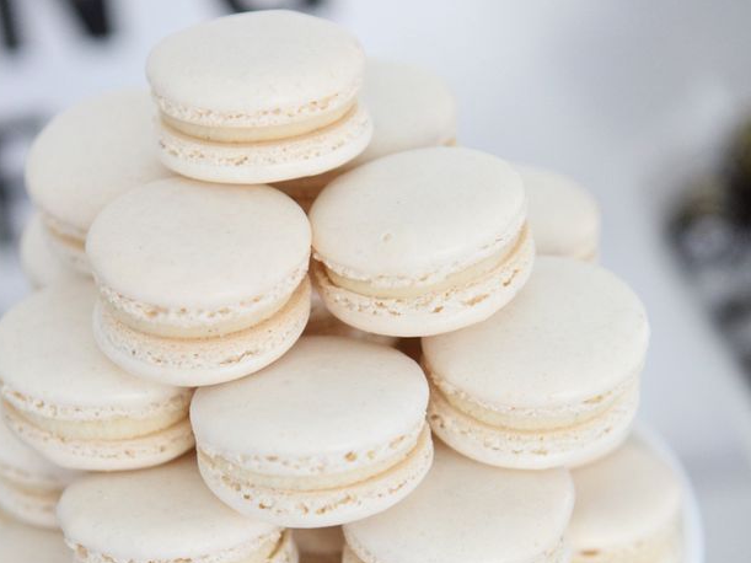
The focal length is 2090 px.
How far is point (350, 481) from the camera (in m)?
0.387
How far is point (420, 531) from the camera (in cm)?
39.8
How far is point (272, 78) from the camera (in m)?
0.389
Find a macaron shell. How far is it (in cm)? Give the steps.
Position in the image: (320, 499)
Edges: (214, 493), (425, 475)
Span in pixels = sqrt((425 - 214)^2 + (493 - 475)^2) = 212 px
True span ≈ 4.0 cm
Distance = focal length * true span / span in pixels = 2090 * 4.0 / 212 = 39.4 cm
